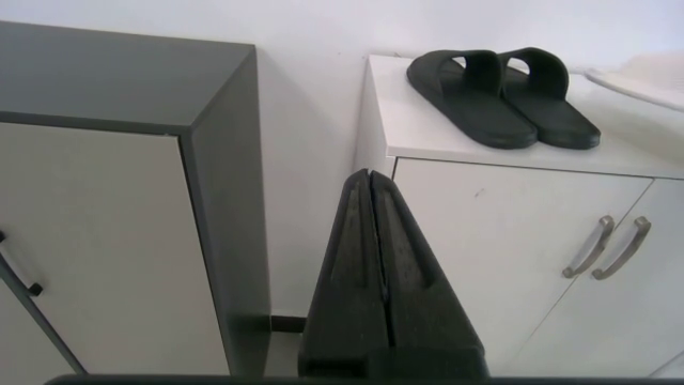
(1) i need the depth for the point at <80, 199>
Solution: 255 mm
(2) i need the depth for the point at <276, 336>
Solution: 722 mm
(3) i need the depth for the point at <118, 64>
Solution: 294 mm
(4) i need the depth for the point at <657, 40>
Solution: 383 mm
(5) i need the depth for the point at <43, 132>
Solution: 221 mm
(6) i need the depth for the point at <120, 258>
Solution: 295 mm
